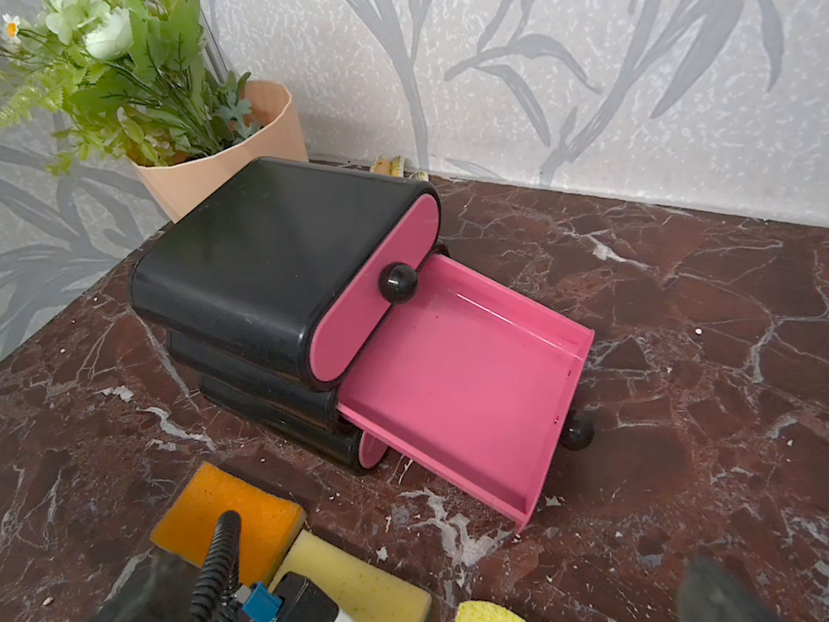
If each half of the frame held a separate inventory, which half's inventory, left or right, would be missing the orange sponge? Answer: Right
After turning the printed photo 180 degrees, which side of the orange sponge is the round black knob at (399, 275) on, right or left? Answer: Left
